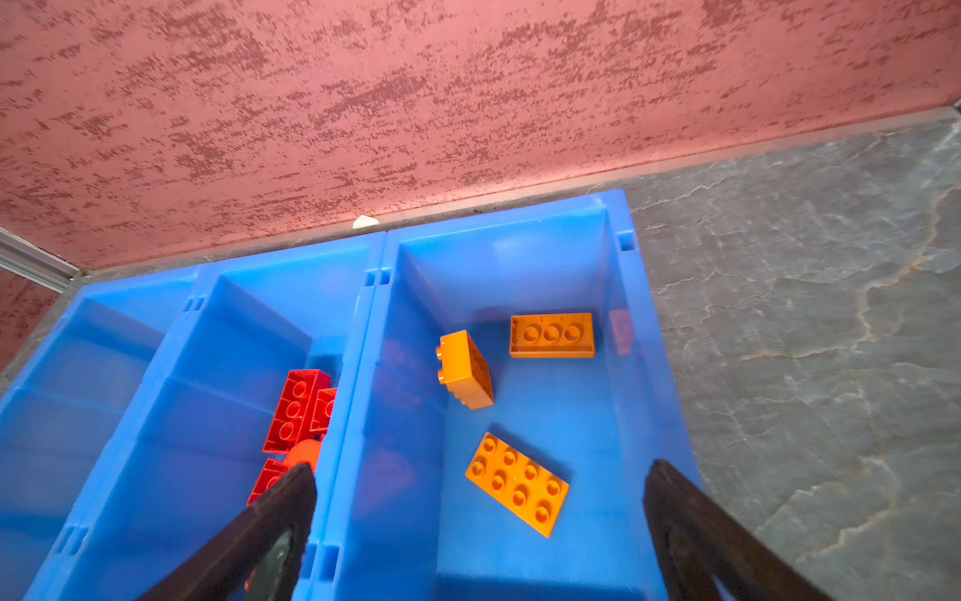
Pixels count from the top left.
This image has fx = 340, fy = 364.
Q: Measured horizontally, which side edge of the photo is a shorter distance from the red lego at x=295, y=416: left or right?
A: left
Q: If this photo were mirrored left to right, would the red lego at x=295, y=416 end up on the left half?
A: no
